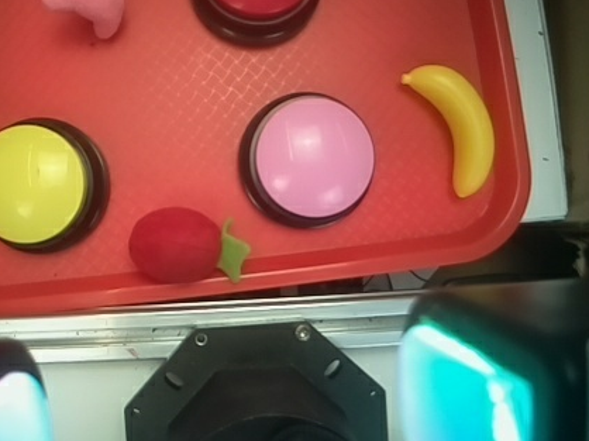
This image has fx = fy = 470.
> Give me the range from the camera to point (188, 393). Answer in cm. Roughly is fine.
25 cm
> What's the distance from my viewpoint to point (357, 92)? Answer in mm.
310 mm
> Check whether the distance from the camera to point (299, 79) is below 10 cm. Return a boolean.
False
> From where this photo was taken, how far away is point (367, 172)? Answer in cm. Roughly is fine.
29 cm
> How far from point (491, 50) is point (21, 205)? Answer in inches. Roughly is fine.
12 in
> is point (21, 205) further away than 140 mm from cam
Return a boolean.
True
